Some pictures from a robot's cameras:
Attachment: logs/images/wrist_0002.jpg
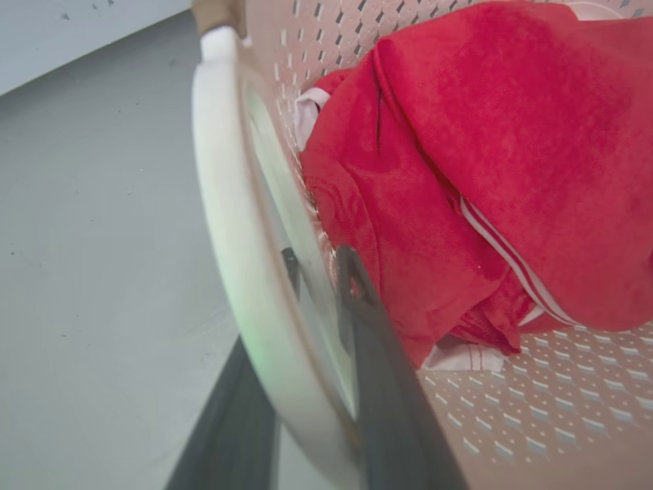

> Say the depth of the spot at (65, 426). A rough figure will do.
247 mm.
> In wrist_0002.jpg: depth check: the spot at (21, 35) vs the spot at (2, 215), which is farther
the spot at (2, 215)
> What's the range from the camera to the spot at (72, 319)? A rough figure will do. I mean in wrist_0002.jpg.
The depth is 243 mm.
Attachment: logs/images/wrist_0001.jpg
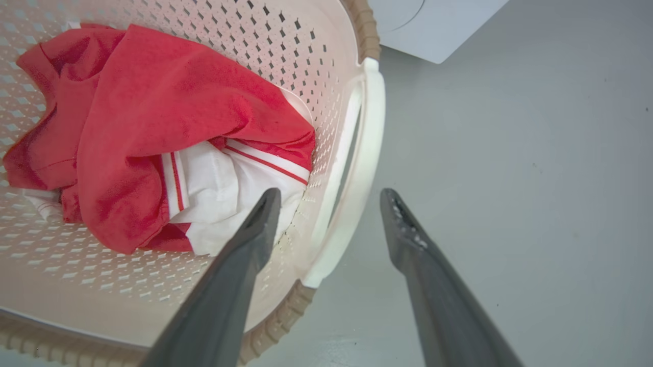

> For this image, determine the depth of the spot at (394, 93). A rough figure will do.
The camera is 320 mm from the spot at (394, 93).
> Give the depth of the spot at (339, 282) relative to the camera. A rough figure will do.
285 mm.
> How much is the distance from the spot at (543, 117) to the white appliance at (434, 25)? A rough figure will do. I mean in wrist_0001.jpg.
Around 240 mm.
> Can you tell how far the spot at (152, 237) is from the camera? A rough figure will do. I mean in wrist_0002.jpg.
242 mm from the camera.
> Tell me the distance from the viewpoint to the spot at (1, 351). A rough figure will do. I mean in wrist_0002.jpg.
Roughly 243 mm.
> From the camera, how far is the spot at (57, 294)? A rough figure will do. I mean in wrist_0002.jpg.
About 242 mm.
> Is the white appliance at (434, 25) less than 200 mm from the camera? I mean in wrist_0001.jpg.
no
